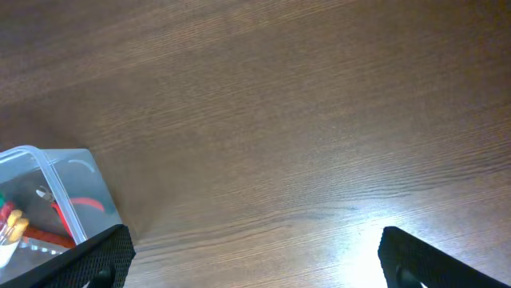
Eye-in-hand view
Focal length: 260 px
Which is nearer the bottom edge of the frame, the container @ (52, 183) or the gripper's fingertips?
the gripper's fingertips
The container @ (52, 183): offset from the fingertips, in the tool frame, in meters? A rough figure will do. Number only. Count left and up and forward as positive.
(0.21, -0.08, 0.15)
